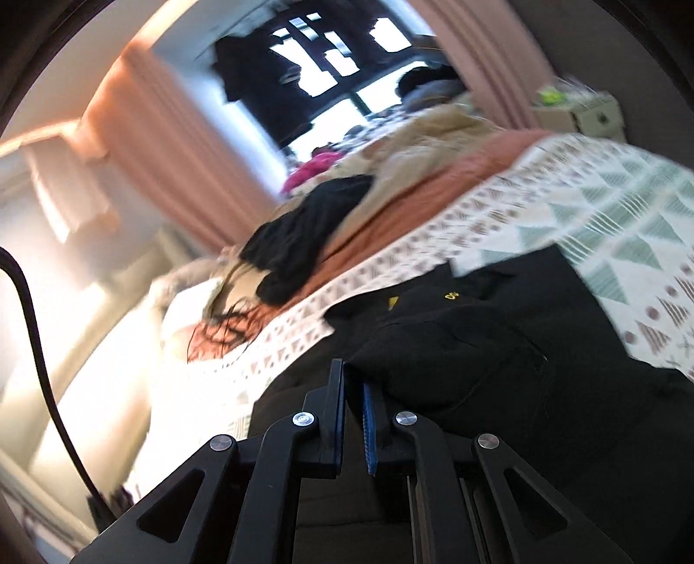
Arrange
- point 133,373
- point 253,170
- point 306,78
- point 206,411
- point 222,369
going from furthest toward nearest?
point 306,78 > point 253,170 > point 133,373 > point 222,369 > point 206,411

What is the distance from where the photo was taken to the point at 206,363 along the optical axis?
31.50 inches

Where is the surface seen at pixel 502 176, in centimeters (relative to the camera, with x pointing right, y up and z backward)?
(35.3, 28.4, -49.8)

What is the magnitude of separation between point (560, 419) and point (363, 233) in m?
0.66

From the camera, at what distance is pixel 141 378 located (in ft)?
2.98

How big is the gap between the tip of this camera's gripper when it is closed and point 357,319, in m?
0.33

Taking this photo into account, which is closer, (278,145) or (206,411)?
(206,411)

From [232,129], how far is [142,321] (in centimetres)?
128.4

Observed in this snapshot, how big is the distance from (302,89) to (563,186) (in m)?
1.87

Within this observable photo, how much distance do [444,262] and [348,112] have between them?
6.973ft

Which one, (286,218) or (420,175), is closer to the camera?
(420,175)

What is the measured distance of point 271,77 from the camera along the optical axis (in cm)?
125.9

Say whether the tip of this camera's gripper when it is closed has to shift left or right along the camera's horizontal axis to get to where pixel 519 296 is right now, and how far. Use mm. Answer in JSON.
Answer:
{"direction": "right", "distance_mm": 205}

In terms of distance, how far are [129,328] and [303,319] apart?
3.540ft

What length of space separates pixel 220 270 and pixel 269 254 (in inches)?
15.94

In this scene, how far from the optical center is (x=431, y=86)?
111.7 centimetres

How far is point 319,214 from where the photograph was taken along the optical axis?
818mm

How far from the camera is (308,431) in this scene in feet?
0.24

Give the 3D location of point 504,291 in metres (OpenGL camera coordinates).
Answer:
(0.196, 0.009, -0.299)

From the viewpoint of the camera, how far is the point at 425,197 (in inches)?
26.42

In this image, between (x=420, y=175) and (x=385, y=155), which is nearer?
(x=420, y=175)

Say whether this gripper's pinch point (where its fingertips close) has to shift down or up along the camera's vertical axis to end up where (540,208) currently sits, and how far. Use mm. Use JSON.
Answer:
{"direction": "up", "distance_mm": 199}

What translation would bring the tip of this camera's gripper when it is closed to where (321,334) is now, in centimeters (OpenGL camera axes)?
(-6.2, -3.8, -42.0)

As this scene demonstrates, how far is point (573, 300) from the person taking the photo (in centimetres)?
22.5

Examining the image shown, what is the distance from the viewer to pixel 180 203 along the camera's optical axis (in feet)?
4.46

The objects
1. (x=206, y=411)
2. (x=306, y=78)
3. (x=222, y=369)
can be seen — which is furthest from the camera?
(x=306, y=78)

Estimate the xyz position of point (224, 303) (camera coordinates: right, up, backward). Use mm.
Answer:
(-529, -21, -1032)
